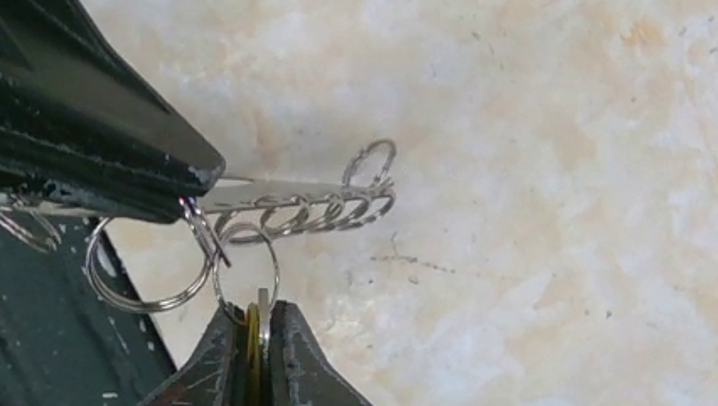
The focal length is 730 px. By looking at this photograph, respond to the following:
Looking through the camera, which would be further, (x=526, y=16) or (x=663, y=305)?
(x=663, y=305)

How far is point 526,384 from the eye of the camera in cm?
28.7

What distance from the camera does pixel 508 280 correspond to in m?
0.281

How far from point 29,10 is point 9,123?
0.030m

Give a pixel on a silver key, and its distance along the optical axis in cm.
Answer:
[310,211], 26.5 cm

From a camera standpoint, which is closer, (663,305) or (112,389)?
(112,389)

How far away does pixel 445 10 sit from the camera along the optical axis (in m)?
0.266

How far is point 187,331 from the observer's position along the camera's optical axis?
26.2 cm

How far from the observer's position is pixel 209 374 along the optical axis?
0.325ft

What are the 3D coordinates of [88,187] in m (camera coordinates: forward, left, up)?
(0.106, 0.041, 0.002)

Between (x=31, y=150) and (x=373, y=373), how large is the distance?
0.199m

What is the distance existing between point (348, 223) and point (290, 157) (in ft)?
0.105

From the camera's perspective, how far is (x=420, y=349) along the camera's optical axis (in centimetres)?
27.8

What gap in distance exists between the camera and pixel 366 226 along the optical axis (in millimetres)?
270

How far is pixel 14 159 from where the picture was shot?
0.097 meters

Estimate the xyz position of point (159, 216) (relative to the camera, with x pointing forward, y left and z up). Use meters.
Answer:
(0.117, 0.033, -0.002)

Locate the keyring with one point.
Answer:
(140, 305)

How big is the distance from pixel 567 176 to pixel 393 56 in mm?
79

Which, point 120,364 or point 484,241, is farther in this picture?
point 484,241
